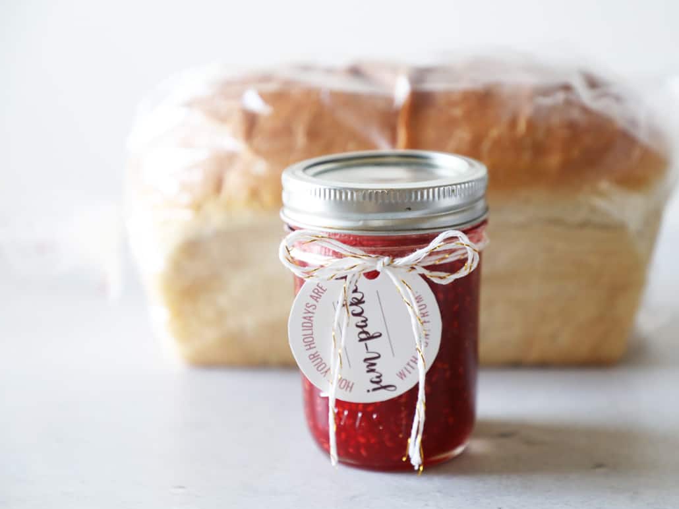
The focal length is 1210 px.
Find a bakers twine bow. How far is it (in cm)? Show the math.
Location: (387, 265)
Edges: (366, 253), (414, 467)
Size in pixels = √((414 − 366)² + (467 − 253)²) = 219 px
Physical size ≈ 7.3 cm
Depth = focal length × physical size / size in pixels = 1210 × 7.3 / 219 = 40.3 cm
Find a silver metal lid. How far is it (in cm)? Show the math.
Location: (385, 191)
Edges: (283, 194), (484, 190)
Size in pixels = √((484 − 283)² + (194 − 190)²) = 201 px
Physical size ≈ 6.7 cm
Depth = focal length × physical size / size in pixels = 1210 × 6.7 / 201 = 40.3 cm
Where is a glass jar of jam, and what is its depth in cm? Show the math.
Location: (393, 231)
Edges: (385, 153), (397, 468)
Size in pixels = √((397 − 385)² + (468 − 153)²) = 315 px
Physical size ≈ 10.9 cm
Depth = focal length × physical size / size in pixels = 1210 × 10.9 / 315 = 41.9 cm
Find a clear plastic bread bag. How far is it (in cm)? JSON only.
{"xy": [467, 107], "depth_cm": 49.4}
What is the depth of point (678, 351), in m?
0.540
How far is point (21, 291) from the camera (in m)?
0.627
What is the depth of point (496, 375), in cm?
51.8
